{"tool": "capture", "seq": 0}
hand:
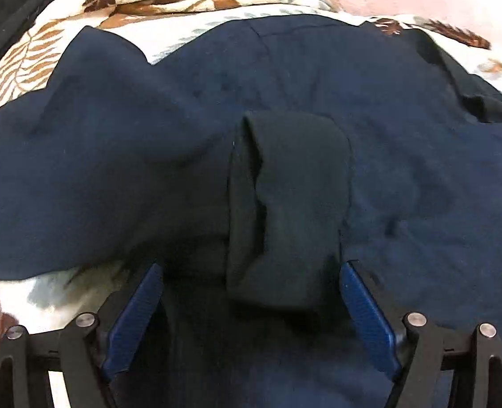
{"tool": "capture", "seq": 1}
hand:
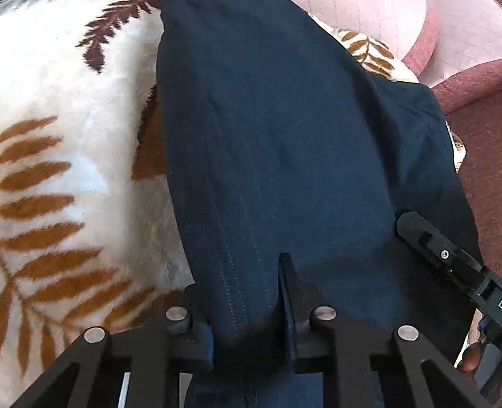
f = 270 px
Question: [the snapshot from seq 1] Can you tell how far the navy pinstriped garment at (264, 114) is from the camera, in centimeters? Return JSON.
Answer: {"value_cm": 13.4}

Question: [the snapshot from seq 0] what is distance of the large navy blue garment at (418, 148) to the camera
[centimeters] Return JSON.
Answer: {"value_cm": 15.8}

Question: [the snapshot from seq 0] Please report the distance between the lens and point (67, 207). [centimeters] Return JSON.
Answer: {"value_cm": 11.7}

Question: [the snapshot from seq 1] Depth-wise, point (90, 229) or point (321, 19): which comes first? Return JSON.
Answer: {"value": "point (90, 229)"}

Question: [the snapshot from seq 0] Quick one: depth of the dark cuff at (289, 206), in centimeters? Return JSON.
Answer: {"value_cm": 12.0}

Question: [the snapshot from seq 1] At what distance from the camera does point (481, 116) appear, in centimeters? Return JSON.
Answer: {"value_cm": 43.4}

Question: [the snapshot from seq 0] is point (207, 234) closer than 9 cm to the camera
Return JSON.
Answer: {"value": false}

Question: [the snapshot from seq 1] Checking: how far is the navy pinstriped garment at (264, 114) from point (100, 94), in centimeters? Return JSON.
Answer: {"value_cm": 11.2}

